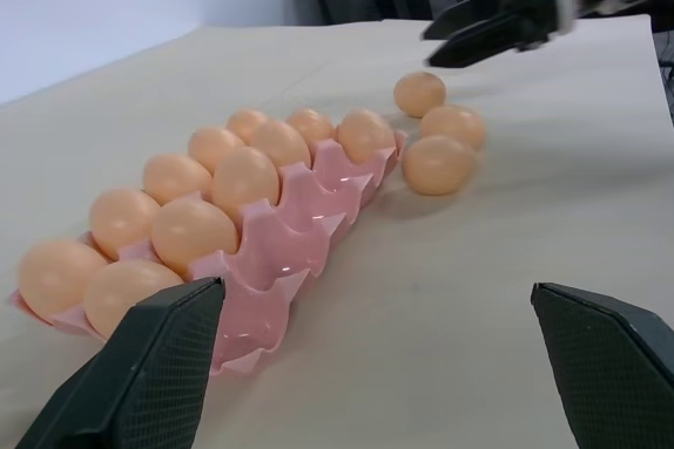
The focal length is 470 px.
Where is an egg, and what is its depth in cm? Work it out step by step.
Pixel: (55, 270)
Opposite edges: (31, 308), (77, 241)
Span in pixels = sqrt((77 - 31)**2 + (308 - 241)**2) = 81 px
Actual span ~ 3.3 cm
Depth = focal length * actual span / span in pixels = 470 * 3.3 / 81 = 19.1 cm
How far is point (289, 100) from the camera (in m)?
0.475
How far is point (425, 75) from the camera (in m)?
0.361
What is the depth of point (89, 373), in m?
0.064
